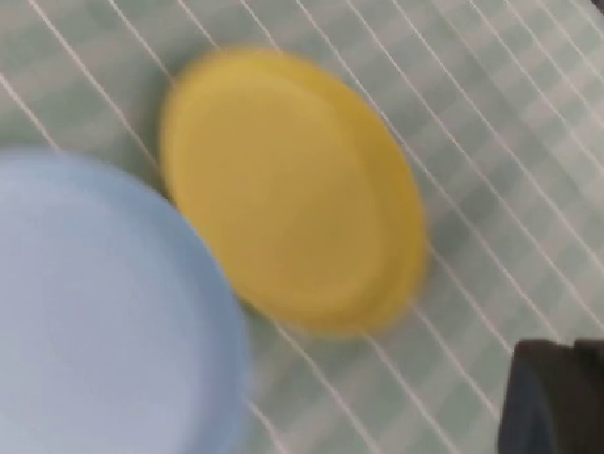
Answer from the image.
Can you tell how far the blue plate at (x=37, y=327) is from the camera in centimeters? Answer "N/A" if you can't see it.
Answer: 37.4
Next, the distance between point (x=46, y=57) and point (x=413, y=62). Measure in centimeters.
Answer: 27.7
